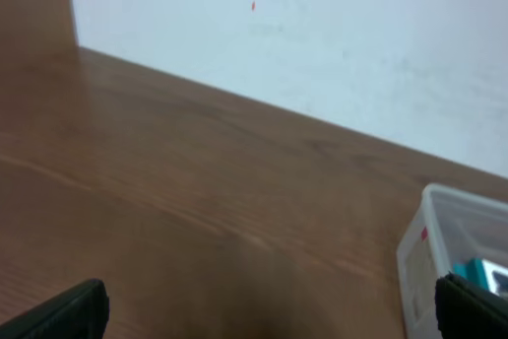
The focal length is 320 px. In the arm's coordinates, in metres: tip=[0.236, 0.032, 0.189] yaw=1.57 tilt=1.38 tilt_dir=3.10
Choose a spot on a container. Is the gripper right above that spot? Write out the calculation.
Container: pixel (467, 227)
Where the gripper would land: below the picture
Gap right in the picture ≈ 0.258 m
Gap up in the picture ≈ 0.210 m
Picture right, in the arm's axes = (cos(yaw), sin(yaw)) = (cos(1.57), sin(1.57)) = (0.001, 1.000)
Picture up, in the arm's axes = (-sin(yaw), cos(yaw)) = (-1.000, 0.001)
Move = gap right · picture right + gap up · picture up = 0.258 · (0.001, 1.000) + 0.210 · (-1.000, 0.001) = (-0.210, 0.258) m
Goal = tip + move = (0.236, 0.032) + (-0.210, 0.258) = (0.026, 0.290) m
Length of the move = √((-0.210)² + 0.258²) = 0.333 m
Lined up (within 0.02 m)? 0.333 ≥ 0.02, so no
